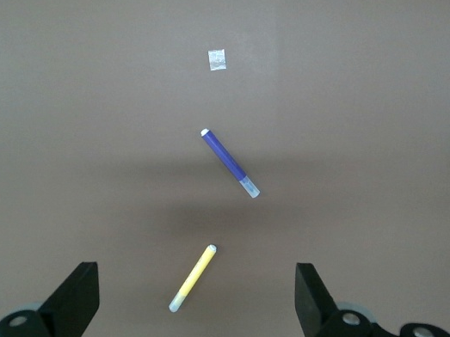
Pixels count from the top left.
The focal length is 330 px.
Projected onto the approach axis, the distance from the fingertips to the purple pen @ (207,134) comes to 35.3 centimetres.
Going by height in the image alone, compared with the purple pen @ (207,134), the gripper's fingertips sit lower.
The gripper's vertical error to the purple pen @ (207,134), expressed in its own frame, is 4.7 centimetres up.
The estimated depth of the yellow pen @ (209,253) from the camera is 53.6 centimetres.
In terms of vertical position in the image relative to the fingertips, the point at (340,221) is further up.
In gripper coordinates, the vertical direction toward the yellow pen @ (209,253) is down.
